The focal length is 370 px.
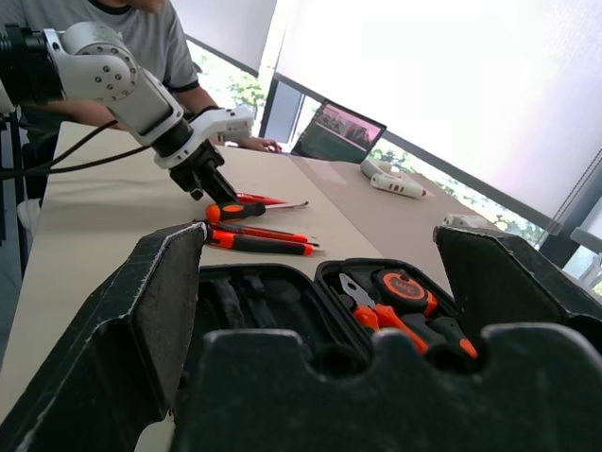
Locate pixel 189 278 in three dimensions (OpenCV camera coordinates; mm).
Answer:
(-26, 12, 88)

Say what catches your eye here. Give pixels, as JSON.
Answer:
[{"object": "person", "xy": [112, 22]}]

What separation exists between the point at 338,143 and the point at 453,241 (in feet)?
3.502

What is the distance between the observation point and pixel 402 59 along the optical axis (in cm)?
114.8

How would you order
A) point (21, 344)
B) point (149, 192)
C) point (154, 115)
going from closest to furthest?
1. point (21, 344)
2. point (154, 115)
3. point (149, 192)

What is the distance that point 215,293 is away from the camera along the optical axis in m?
0.304

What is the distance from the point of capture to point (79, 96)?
1.043ft

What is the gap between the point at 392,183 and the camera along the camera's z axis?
732 mm

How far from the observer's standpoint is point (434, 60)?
41.64 inches

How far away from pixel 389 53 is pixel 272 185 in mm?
835

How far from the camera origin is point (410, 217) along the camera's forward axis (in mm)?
656

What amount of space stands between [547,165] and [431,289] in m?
0.635

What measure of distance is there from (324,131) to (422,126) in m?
0.294

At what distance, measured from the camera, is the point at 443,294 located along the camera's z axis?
1.272 feet

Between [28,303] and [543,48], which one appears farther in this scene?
[543,48]

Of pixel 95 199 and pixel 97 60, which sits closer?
pixel 97 60

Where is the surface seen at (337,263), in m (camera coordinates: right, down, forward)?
(0.039, 0.037, 0.384)

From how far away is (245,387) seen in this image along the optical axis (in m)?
0.043
